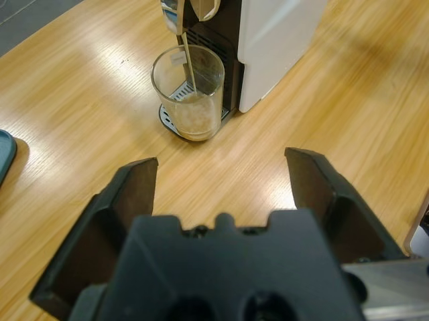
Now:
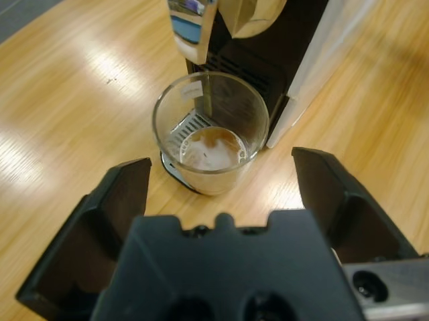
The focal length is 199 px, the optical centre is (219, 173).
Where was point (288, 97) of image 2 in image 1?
[242, 64]
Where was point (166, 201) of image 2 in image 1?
[162, 149]
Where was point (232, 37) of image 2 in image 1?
[200, 20]
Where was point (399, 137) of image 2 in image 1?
[348, 109]
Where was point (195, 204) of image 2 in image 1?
[184, 151]
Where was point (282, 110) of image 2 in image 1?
[242, 75]
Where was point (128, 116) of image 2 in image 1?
[137, 87]
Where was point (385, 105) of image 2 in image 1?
[340, 84]
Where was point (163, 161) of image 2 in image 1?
[161, 117]
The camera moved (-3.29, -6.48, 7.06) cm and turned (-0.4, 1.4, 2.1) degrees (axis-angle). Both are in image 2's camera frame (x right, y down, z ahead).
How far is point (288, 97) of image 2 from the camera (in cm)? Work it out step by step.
In image 1: (242, 64)
Lens distortion: small
Corrected for the turn = (242, 64) rotated by (0.4, -1.4, -2.1) degrees = (233, 62)
Parallax in x = 233 - 288 = -55 px
Pixels from centre = 233 - 219 = 14 px
Depth = (focal length · move right - pixels from centre · move ahead) / parallax = (199 · (-3.29) - 14 · 7.06) / (-55) = (-654.71 - 98.84) / (-55) = -753.55 / (-55) = 13.7 cm
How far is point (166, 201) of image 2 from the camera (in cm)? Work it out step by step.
In image 1: (162, 149)
Lens distortion: small
Corrected for the turn = (162, 149) rotated by (0.4, -1.4, -2.1) degrees = (156, 150)
Parallax in y = 150 - 201 = -51 px
Pixels from centre = 150 - 173 = -23 px
Depth = (focal length · move down - pixels from centre · move ahead) / parallax = (199 · (-6.48) - (-23) · 7.06) / (-51) = (-1289.52 - (-162.38)) / (-51) = -1127.14 / (-51) = 22.1 cm
